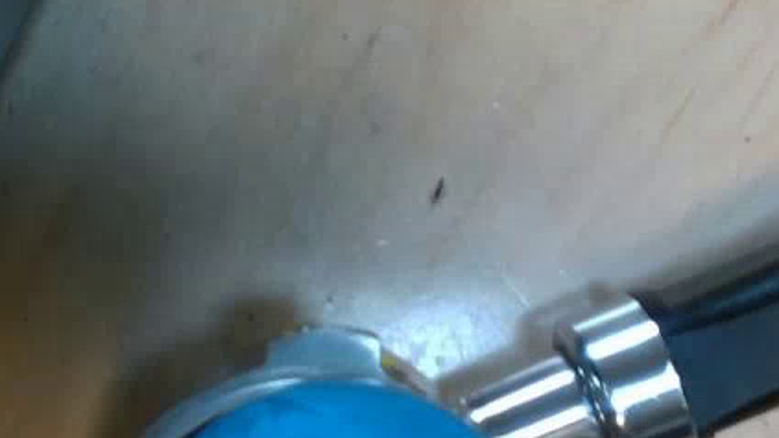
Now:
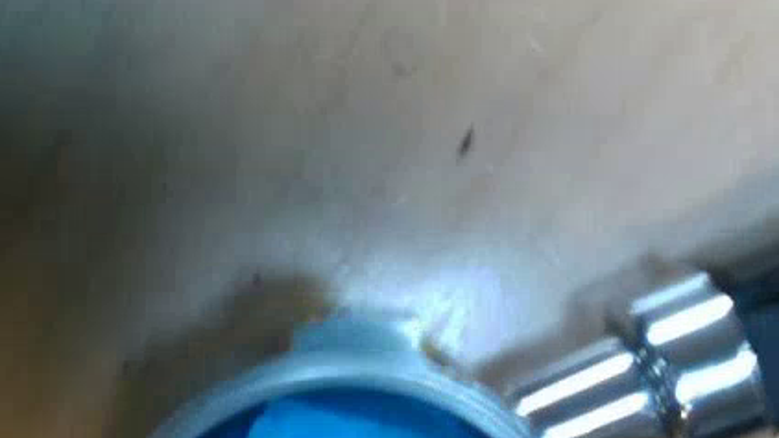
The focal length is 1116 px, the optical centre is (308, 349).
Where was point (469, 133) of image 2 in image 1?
[440, 184]
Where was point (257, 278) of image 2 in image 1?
[247, 314]
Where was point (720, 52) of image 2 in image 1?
[663, 110]
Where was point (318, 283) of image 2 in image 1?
[306, 319]
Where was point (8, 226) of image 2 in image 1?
[28, 271]
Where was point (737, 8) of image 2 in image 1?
[677, 70]
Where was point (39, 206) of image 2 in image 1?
[56, 252]
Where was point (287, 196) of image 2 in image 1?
[277, 242]
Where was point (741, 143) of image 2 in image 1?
[684, 190]
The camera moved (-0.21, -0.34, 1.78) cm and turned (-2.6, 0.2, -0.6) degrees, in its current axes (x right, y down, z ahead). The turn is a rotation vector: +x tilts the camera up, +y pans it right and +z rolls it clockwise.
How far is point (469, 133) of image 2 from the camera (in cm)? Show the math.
Match in image 1: (440, 184)
Lens distortion: small
Corrected for the turn = (440, 184) rotated by (2.6, -0.2, 0.6) degrees = (439, 133)
Parallax in x = 439 - 469 = -30 px
Pixels from centre = 439 - 308 = 131 px
Depth = (focal length * move right - pixels from centre * move ahead) / parallax = (1116 * (-0.21) - 131 * 1.78) / (-30) = (-234.36 - 233.18) / (-30) = -467.54 / (-30) = 15.6 cm
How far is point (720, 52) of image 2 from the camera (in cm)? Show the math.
Match in image 1: (663, 110)
Lens distortion: small
Corrected for the turn = (663, 110) rotated by (2.6, -0.2, 0.6) degrees = (665, 61)
Parallax in x = 665 - 720 = -55 px
Pixels from centre = 665 - 308 = 357 px
Depth = (focal length * move right - pixels from centre * move ahead) / parallax = (1116 * (-0.21) - 357 * 1.78) / (-55) = (-234.36 - 635.46) / (-55) = -869.82 / (-55) = 15.8 cm
